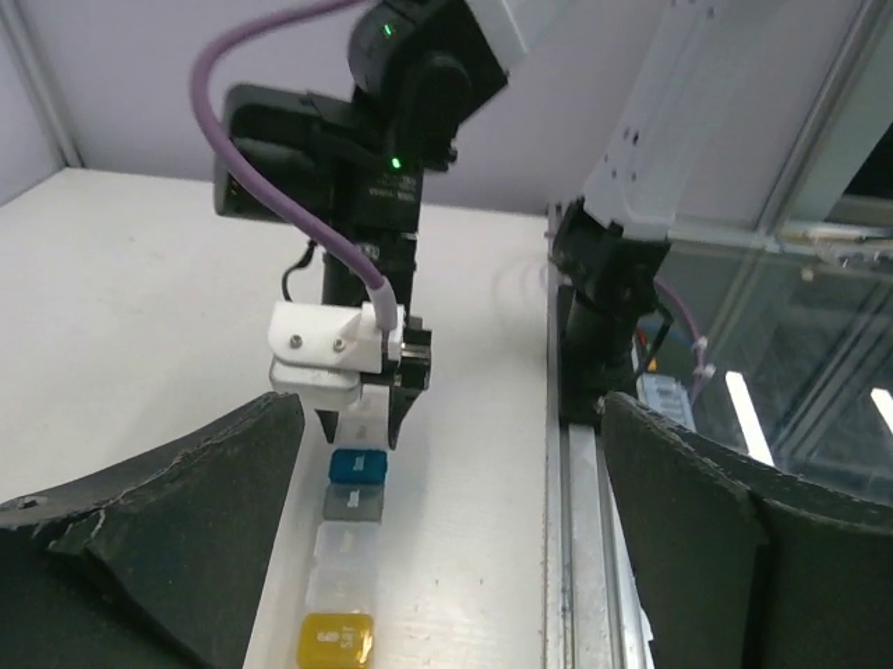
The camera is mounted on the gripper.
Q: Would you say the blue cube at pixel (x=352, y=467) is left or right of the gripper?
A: left
